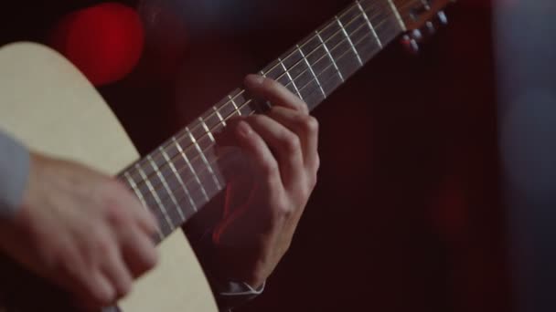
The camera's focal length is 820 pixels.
gripper aperture needed for the fret at [155, 197], in cm?
Answer:
Roughly 0.3 cm.
